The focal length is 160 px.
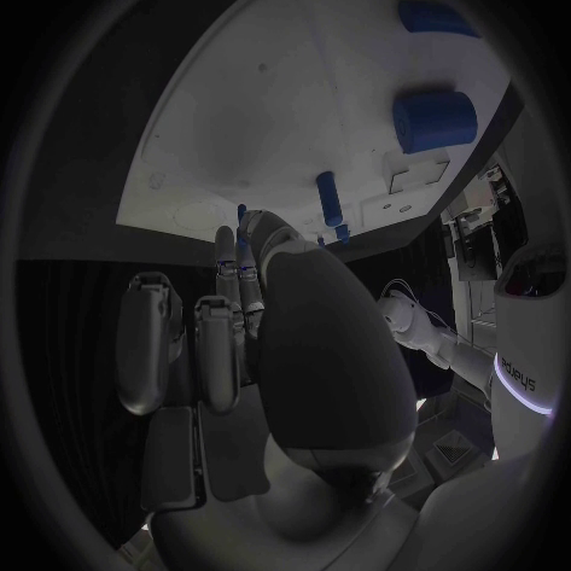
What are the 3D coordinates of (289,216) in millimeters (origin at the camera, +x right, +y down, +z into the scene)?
(5, -78, 222)

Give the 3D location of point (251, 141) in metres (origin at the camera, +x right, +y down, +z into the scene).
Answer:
(-0.021, -0.073, 0.086)

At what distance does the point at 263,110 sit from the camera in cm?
6.8

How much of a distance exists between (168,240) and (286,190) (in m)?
0.187

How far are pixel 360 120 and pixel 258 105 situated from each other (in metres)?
0.075

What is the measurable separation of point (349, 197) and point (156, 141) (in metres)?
0.208

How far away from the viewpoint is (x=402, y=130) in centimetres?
7.5

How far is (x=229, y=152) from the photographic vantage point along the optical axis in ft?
0.293

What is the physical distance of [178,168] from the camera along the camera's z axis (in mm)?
85

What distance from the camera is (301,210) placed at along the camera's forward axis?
0.210m

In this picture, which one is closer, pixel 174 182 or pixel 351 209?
pixel 174 182

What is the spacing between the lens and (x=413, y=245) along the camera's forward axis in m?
1.190

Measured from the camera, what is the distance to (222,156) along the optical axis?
0.090m

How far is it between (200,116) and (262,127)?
0.036 metres

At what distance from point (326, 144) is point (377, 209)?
17.1 centimetres

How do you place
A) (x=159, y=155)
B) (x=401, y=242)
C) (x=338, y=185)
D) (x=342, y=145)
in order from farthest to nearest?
(x=401, y=242), (x=338, y=185), (x=342, y=145), (x=159, y=155)

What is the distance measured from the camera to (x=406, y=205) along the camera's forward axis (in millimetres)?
217

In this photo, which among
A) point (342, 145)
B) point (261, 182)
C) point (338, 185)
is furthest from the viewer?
point (338, 185)

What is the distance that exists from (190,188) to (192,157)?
0.050m

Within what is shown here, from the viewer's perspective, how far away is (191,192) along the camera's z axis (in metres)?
0.128

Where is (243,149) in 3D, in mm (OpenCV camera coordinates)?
(-27, -71, 89)

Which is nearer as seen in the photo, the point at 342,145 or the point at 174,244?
the point at 342,145

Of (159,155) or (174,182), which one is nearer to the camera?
(159,155)
